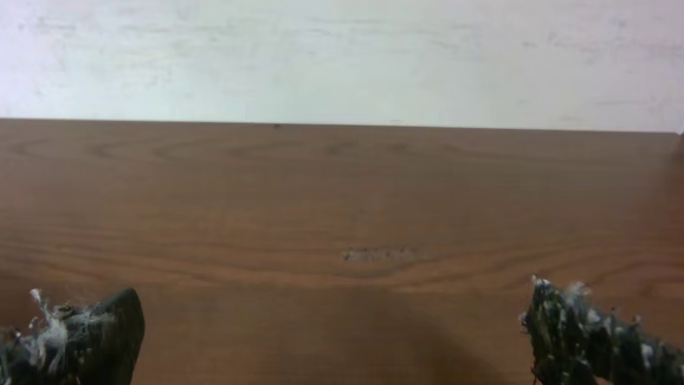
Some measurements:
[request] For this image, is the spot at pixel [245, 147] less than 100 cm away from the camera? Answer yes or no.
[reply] yes
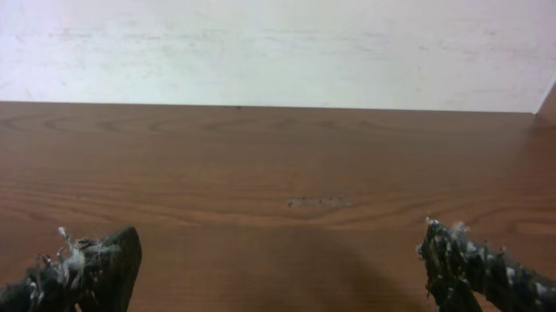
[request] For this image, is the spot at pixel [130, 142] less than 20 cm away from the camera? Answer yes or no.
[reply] no
